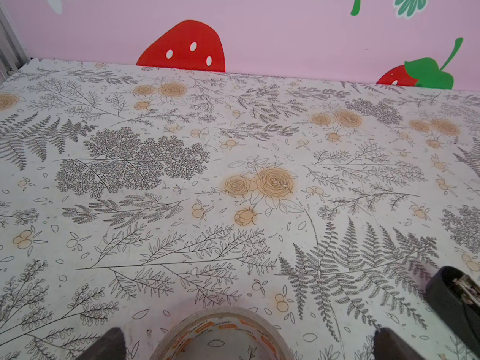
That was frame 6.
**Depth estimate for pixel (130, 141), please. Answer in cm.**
Close to 31.3 cm.

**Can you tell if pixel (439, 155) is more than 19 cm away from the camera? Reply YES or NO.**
YES

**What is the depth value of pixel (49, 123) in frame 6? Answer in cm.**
32.9 cm.

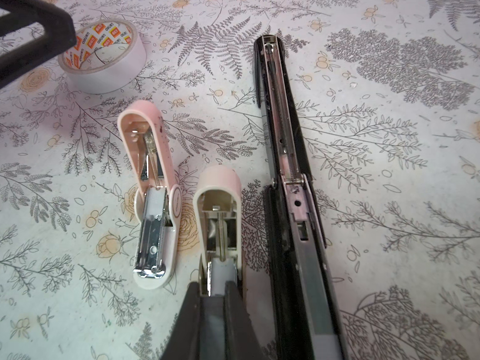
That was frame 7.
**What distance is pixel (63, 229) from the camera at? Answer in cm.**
Depth: 15.2 cm.

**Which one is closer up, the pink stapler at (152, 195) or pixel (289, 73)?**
Looks like the pink stapler at (152, 195).

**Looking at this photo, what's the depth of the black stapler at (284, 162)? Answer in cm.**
14.7 cm.

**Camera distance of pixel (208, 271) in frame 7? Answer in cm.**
Around 12.2 cm.

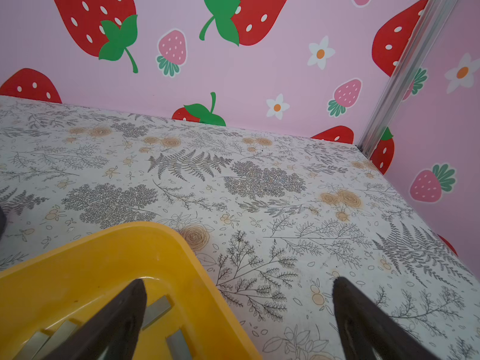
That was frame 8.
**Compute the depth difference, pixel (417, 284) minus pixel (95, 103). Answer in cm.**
Close to -28.2 cm.

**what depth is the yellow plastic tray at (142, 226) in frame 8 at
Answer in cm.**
Approximately 18.2 cm.

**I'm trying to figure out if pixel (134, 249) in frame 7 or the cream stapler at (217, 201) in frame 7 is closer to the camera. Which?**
The cream stapler at (217, 201) in frame 7, I think.

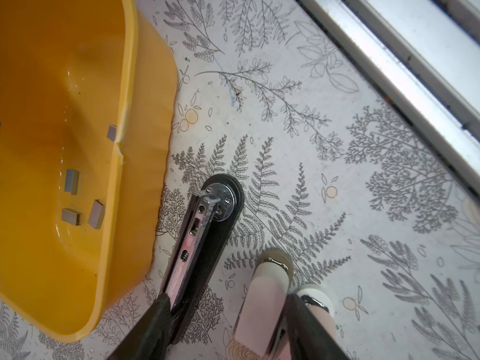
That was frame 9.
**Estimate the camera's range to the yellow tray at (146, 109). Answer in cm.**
About 13.6 cm.

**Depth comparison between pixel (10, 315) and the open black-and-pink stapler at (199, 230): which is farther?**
Probably pixel (10, 315).

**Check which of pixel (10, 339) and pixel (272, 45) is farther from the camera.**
That's pixel (10, 339).

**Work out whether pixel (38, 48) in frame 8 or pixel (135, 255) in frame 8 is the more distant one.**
Looks like pixel (38, 48) in frame 8.

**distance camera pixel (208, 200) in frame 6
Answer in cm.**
Approximately 25.8 cm.

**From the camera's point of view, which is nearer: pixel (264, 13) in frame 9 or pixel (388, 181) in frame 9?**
Pixel (388, 181) in frame 9 is in front.

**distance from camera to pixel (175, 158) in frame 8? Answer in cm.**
Pixel (175, 158) in frame 8 sits about 38.8 cm away.

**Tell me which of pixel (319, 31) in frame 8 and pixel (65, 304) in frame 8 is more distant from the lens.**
That would be pixel (319, 31) in frame 8.

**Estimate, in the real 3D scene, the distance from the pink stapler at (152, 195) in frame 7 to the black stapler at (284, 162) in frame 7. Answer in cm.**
The distance is about 9.4 cm.

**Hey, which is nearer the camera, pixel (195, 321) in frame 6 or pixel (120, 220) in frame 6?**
Pixel (195, 321) in frame 6 is closer.

